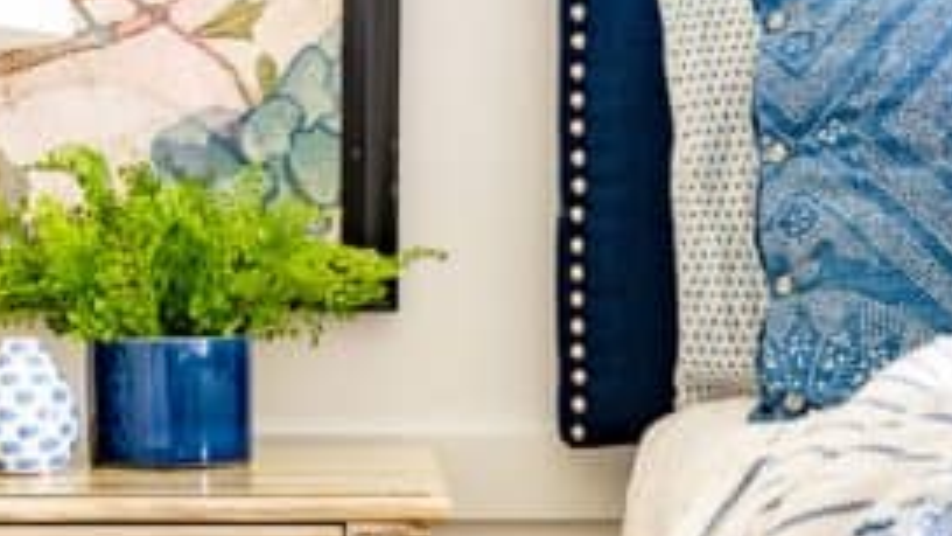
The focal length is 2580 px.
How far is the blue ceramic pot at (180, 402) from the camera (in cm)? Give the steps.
Opposite edges: (90, 402), (251, 402)
Real span: about 14.3 cm
Span in pixels = 251 - 90 = 161 px
Depth = focal length * real span / span in pixels = 2580 * 14.3 / 161 = 229.2 cm
